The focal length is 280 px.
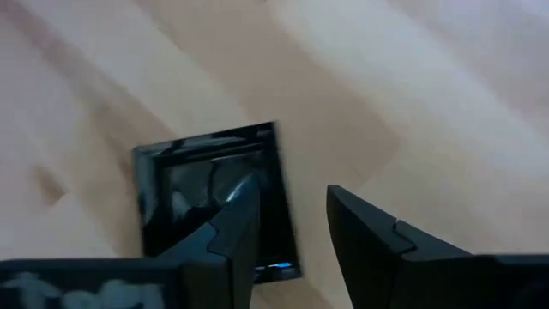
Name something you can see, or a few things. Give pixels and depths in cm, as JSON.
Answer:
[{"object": "square plate", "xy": [215, 197], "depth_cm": 12.2}]

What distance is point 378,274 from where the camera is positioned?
0.221ft

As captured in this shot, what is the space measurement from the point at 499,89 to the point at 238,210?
0.13 meters

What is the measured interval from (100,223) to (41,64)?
0.09 metres

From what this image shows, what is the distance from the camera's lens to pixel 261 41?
141 millimetres

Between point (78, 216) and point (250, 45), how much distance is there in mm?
118

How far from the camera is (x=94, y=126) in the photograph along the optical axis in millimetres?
139

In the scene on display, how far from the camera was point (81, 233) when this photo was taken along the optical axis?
0.13 m

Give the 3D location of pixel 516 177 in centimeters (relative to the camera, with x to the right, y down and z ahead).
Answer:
(10.8, 1.1, 12.2)

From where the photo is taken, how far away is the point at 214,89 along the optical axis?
0.14 m

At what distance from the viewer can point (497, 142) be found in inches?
4.93

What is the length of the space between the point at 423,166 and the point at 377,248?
2.93 inches

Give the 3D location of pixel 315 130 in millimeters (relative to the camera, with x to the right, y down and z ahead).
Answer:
(20, -10, 132)

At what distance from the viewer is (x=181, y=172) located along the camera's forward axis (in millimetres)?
124

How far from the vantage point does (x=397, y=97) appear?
0.13 metres

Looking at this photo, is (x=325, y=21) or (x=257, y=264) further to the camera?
(x=325, y=21)

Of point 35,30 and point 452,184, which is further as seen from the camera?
point 35,30
